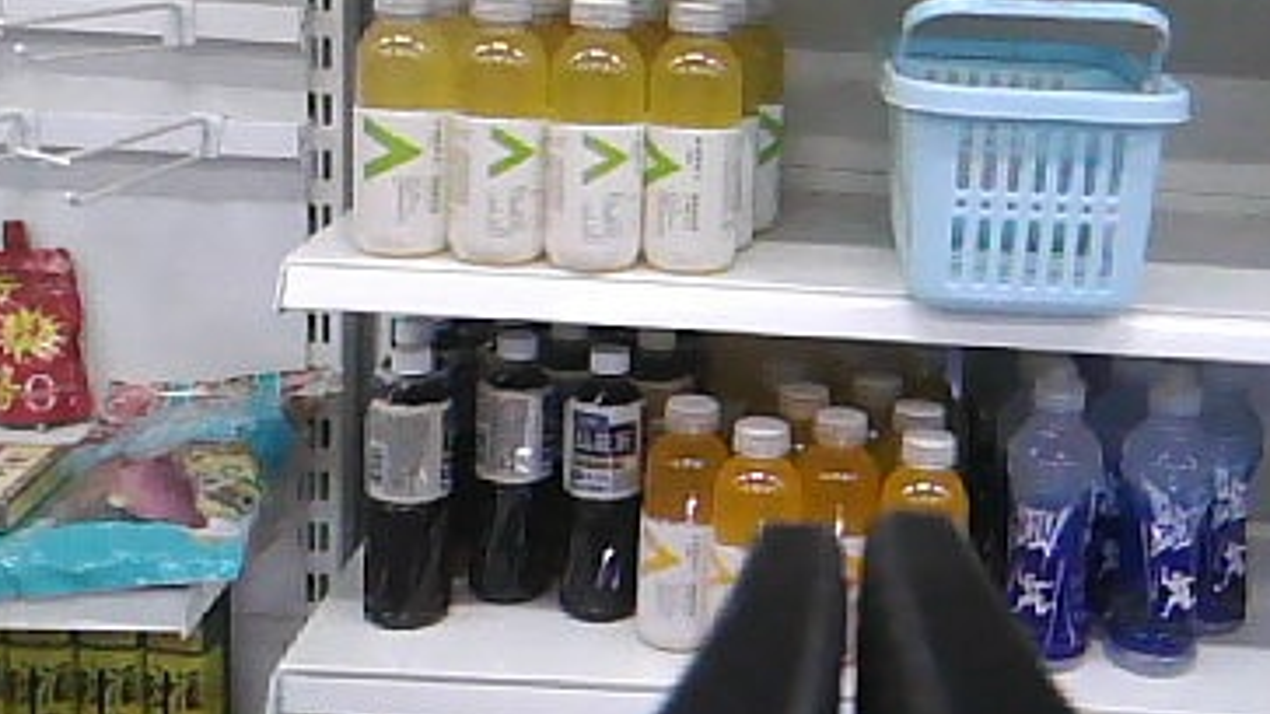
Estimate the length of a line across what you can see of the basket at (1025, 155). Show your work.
True size ≈ 16.9 cm
Edges: (893, 155), (1156, 155)
Size in the image = 1156 - 893 = 263 px
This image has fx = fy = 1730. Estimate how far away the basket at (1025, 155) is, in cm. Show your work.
Depth = focal length · true size / size in the image = 1730 · 16.9 / 263 = 111.2 cm
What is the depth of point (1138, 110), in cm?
109.0
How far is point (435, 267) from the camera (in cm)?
116.6
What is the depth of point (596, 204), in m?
1.155
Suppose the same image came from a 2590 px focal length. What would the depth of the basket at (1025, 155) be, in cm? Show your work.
Depth = focal length · true size / size in the image = 2590 · 16.9 / 263 = 166.4 cm
